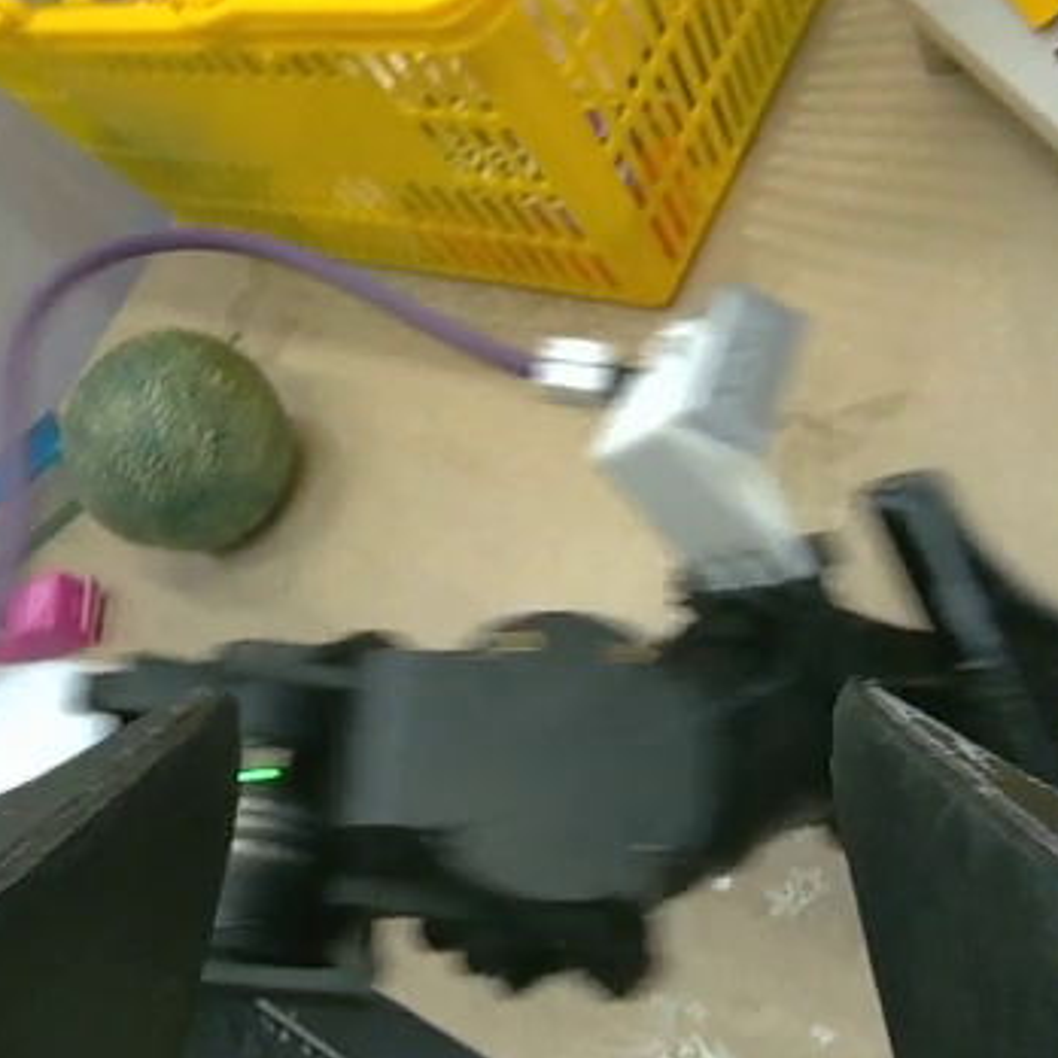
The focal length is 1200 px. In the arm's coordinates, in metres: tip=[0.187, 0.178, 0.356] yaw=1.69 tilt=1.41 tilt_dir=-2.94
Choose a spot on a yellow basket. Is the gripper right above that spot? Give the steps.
Yellow basket: pixel (460, 34)
Where the gripper would land: (993, 1049)
Offset right in the image ≈ -0.088 m
Offset up in the image ≈ 0.314 m
Image right, in the arm's axes = (cos(yaw), sin(yaw)) = (cos(1.69), sin(1.69)) = (-0.119, 0.993)
Image up, in the arm's axes = (-sin(yaw), cos(yaw)) = (-0.993, -0.119)
Move = offset right × image right + offset up × image up = -0.088 × (-0.119, 0.993) + 0.314 × (-0.993, -0.119) = (-0.301, -0.125) m
New position = tip + move = (0.187, 0.178) + (-0.301, -0.125) = (-0.114, 0.053) m
Distance to move = √((-0.301)² + (-0.125)²) = 0.326 m
Lined up (within 0.02 m)? 0.326 ≥ 0.02, so no
